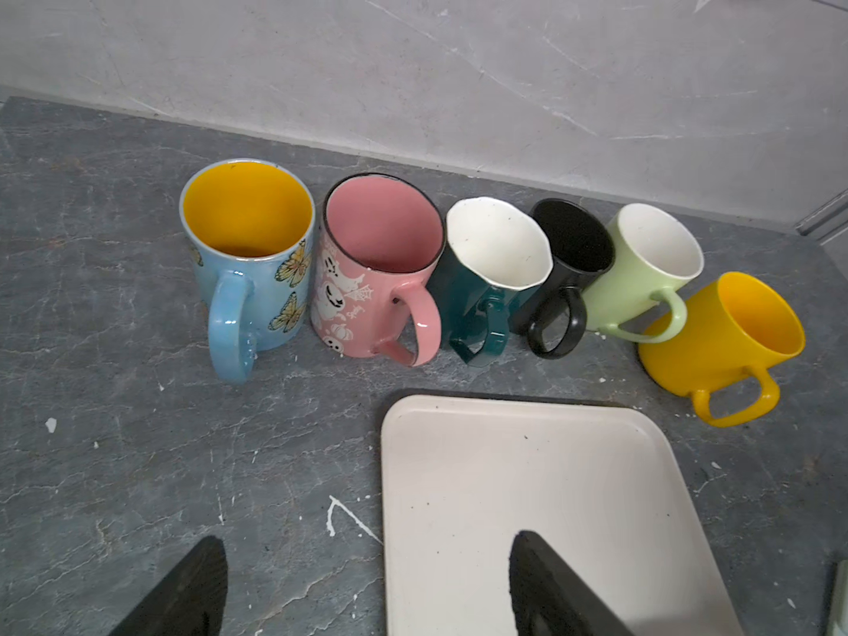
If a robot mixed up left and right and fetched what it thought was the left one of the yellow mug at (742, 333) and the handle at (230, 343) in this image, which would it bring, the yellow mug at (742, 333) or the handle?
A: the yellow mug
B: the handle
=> A: the yellow mug
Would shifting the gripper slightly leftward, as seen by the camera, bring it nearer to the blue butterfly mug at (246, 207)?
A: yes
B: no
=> A: yes
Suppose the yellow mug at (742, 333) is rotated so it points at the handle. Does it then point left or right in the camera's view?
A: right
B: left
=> B: left
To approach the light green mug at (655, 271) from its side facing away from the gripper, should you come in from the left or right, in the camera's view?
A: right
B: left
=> A: right
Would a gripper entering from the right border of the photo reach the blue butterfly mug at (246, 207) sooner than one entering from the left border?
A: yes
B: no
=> B: no
